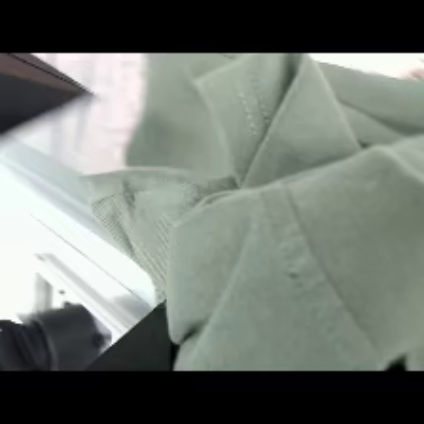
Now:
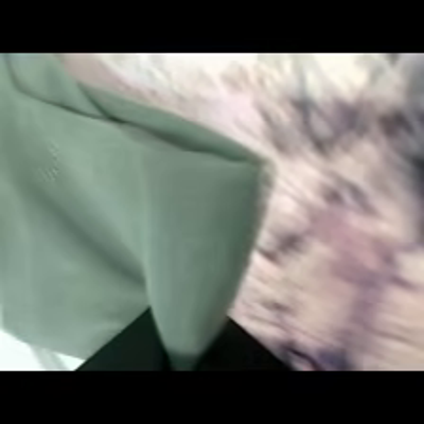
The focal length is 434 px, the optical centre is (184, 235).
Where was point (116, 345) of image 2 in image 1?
on the gripper
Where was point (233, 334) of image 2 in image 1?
on the gripper
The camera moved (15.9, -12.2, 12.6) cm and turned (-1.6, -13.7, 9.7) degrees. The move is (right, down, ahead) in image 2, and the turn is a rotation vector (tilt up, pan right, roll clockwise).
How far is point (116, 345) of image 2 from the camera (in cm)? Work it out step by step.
Same point in image 1: it moves with the camera, so can't triangulate
Estimated depth ≈ 14.1 cm
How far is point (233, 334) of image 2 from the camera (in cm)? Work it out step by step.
Same point in image 1: it moves with the camera, so can't triangulate
Estimated depth ≈ 14.9 cm
